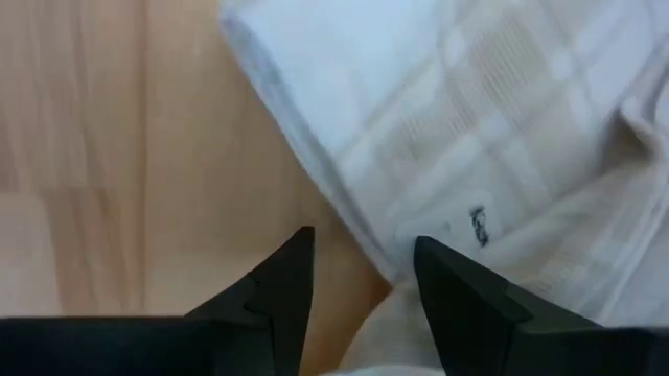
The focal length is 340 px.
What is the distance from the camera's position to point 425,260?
9.6 cm

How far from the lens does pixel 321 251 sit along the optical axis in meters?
0.110

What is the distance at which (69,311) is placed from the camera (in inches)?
3.44

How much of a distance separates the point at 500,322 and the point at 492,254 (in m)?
0.070

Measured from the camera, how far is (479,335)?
0.226 feet

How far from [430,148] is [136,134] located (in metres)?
0.085

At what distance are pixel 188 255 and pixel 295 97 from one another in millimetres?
53

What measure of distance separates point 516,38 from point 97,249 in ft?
0.462

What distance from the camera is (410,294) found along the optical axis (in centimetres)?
11.7

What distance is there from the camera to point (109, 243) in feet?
0.288

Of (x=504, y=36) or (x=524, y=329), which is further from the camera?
(x=504, y=36)

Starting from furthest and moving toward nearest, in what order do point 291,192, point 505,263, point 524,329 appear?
1. point 505,263
2. point 291,192
3. point 524,329

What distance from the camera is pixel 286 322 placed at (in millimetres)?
69

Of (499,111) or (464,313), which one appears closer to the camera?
(464,313)

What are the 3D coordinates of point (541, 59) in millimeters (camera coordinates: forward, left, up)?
(115, -71, 45)

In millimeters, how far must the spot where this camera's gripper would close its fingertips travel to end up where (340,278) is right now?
15

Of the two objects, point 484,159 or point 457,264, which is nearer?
point 457,264

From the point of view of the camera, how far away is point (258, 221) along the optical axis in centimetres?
10.1

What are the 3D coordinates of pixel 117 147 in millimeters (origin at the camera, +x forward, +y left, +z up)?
(84, 54, 10)

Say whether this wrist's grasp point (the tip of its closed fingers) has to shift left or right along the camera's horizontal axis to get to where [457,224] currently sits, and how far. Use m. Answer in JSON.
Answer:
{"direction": "right", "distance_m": 0.033}

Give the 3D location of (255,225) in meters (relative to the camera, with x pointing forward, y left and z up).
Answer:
(0.101, 0.024, -0.011)

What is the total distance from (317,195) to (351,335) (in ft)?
0.176

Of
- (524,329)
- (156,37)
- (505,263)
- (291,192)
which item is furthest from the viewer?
(505,263)

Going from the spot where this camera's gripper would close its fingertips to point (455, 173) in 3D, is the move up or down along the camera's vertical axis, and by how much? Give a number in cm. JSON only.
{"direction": "up", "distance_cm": 2.4}

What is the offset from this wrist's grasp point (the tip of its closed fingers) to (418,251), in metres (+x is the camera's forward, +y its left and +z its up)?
(-0.006, -0.015, 0.000)

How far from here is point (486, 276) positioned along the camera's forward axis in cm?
7.6

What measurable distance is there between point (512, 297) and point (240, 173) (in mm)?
74
